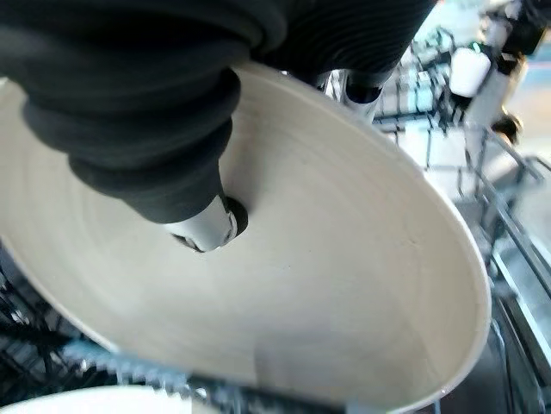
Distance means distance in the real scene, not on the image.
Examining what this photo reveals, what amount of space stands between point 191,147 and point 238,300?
0.133 meters

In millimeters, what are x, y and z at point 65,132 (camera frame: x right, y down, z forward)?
(-40, -18, 56)

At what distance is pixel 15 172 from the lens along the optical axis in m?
0.147

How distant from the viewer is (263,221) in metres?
0.141

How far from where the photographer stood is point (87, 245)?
164 mm

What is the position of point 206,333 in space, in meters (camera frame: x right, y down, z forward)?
(-0.041, 0.083, 0.200)

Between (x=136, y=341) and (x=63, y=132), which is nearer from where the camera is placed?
(x=63, y=132)

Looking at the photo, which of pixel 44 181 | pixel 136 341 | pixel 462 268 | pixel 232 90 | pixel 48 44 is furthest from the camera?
pixel 136 341

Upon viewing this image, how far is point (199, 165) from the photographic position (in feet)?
0.232

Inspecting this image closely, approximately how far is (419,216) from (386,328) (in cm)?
7.2

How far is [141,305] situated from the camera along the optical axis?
19.3 centimetres

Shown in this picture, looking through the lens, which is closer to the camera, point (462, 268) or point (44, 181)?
point (462, 268)

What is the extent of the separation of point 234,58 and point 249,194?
7.2 cm

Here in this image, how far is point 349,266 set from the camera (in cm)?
13.7

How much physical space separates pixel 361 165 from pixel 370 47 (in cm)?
4.7

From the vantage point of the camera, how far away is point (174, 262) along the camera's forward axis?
17.4 centimetres

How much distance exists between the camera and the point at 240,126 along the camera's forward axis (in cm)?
9.9

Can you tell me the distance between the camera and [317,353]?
0.574ft

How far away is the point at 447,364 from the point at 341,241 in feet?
0.239

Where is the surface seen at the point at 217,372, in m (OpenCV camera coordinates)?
(-0.033, 0.113, 0.203)

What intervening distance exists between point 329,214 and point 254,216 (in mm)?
38

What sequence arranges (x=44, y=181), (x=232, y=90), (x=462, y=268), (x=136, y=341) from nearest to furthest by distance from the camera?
(x=232, y=90)
(x=462, y=268)
(x=44, y=181)
(x=136, y=341)

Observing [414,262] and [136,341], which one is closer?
[414,262]
